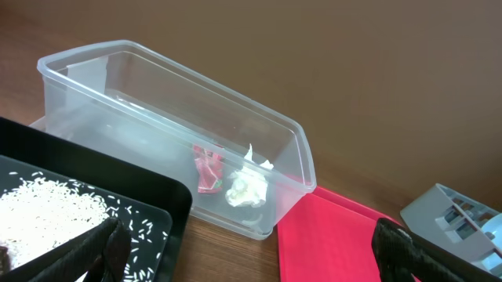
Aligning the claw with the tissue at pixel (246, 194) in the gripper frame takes 0.5 cm left and 10.8 cm down.
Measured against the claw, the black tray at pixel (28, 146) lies left.
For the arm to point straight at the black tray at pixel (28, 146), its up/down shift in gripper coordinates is 4.3 cm down.
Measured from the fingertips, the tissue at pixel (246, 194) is 19.3 cm away.
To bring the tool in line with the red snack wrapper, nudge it left.
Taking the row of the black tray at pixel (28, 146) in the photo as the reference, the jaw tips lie below it.
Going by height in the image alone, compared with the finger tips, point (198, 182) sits higher.
